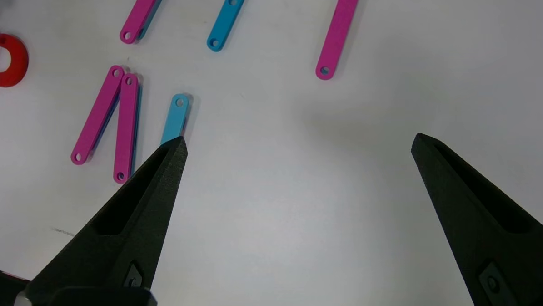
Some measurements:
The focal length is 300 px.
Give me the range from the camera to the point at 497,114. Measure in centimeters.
28.8 centimeters
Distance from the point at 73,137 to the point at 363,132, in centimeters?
35.1 centimeters
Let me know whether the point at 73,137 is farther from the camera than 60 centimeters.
No
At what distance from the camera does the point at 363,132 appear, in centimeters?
31.0 centimeters
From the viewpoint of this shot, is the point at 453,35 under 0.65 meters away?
Yes
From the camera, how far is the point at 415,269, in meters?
0.295 meters
